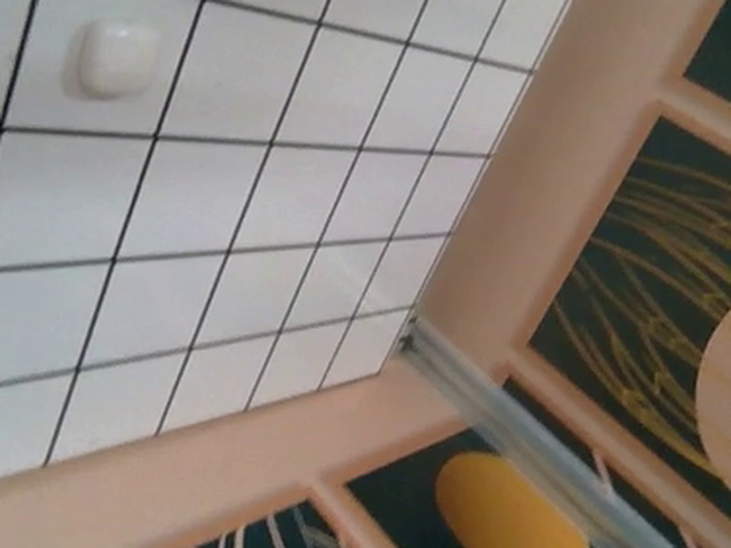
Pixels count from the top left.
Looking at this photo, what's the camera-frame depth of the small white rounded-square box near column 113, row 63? It's roughly 45.1 centimeters from the lens.
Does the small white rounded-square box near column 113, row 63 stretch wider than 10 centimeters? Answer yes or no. no
